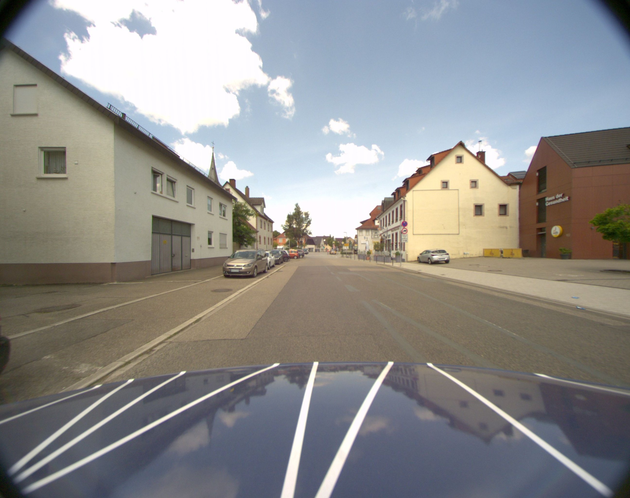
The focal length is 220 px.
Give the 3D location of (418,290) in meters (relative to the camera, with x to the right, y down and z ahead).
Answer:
(4.47, 1.70, 9.63)

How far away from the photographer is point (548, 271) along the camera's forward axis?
14.8 m

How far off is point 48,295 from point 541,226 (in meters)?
34.6

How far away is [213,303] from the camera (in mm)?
7009

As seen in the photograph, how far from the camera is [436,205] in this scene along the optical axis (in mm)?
25793

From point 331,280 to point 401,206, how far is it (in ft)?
66.3

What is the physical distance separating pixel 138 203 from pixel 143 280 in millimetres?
3929

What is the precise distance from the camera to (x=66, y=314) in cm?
566

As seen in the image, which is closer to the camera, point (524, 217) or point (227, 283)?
point (227, 283)

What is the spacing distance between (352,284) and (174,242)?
38.8ft

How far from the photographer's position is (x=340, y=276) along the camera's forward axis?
559 inches

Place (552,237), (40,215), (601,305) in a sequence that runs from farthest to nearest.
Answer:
1. (552,237)
2. (40,215)
3. (601,305)

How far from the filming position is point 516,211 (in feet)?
82.2

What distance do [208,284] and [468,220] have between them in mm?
27585

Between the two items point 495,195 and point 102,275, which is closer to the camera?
point 102,275

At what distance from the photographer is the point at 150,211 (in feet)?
38.9

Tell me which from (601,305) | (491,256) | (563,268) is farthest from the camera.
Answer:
(491,256)

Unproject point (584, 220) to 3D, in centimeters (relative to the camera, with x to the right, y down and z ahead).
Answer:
(2171, -253, 1793)

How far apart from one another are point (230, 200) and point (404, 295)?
68.2 feet

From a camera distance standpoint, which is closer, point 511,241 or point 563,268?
point 563,268

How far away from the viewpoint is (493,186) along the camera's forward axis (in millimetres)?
25257

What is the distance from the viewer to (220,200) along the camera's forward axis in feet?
68.5

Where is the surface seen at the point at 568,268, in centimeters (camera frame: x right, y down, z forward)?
(1761, 115, 1542)
